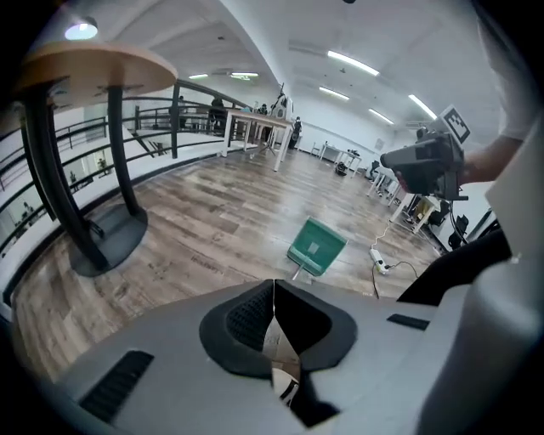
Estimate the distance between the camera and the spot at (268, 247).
About 0.7 meters
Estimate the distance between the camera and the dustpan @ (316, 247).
About 0.7 meters
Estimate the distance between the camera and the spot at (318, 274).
About 0.6 meters
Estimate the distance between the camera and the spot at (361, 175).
About 5.7 meters
